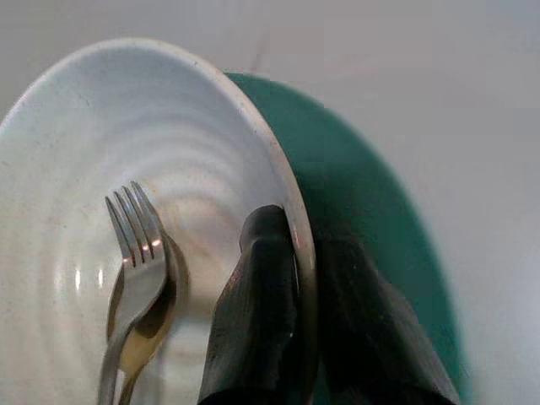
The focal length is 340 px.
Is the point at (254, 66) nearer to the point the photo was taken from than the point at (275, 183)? no
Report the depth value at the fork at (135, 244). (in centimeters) 15.1 cm
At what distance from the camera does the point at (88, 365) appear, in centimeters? 15.0 cm
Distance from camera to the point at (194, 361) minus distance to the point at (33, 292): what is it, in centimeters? -2.6 cm
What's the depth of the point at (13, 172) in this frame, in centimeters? 14.7 cm
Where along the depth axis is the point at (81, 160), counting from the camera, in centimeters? 15.3 cm
